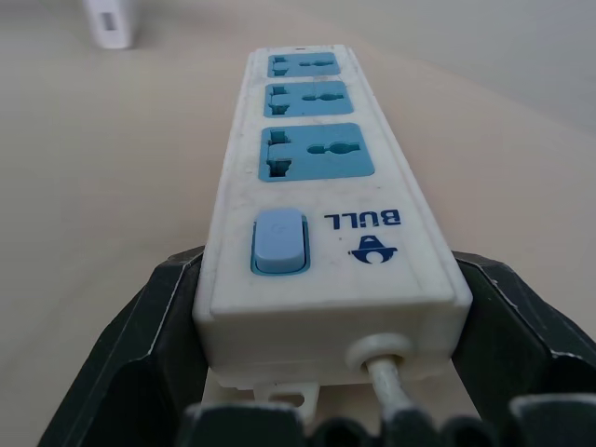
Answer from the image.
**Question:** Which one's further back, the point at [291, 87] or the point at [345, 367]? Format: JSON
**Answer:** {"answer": "point at [291, 87]"}

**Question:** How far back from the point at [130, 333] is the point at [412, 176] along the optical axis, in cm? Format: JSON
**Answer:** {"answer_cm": 3.5}

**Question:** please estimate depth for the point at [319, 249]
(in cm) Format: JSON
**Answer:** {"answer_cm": 7.8}

